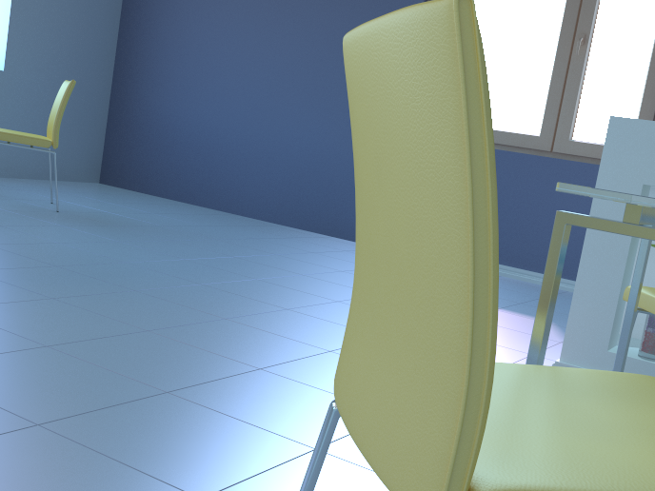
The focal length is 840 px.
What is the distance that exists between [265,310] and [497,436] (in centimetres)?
218

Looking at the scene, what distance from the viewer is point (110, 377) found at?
188 cm

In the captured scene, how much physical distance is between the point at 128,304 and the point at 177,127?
3.69 meters

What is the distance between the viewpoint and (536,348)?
1123mm

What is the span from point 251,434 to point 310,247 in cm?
309

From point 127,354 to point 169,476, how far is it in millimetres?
715

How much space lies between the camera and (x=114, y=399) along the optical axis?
1744 mm

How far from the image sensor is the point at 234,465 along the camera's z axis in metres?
1.50

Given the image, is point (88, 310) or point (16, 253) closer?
point (88, 310)

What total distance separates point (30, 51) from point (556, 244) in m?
5.37

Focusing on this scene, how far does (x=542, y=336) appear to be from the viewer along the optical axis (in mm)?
1118

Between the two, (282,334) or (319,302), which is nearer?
(282,334)

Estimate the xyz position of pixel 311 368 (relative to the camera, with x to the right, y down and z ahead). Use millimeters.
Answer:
(-42, 326, 2230)

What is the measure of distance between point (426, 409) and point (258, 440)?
1084 millimetres

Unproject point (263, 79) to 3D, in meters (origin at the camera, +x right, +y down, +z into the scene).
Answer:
(-0.44, -1.12, 5.73)

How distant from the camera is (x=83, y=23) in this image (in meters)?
6.09

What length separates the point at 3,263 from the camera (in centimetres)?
293

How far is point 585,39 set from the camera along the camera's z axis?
4678 millimetres

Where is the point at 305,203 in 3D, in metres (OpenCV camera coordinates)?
(-0.15, -0.28, 5.58)

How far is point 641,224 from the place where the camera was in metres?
1.07

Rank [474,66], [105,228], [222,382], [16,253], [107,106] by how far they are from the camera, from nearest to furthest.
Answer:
1. [474,66]
2. [222,382]
3. [16,253]
4. [105,228]
5. [107,106]

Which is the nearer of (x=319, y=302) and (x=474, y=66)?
(x=474, y=66)

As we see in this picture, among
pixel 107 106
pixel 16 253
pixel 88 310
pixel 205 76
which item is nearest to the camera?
pixel 88 310
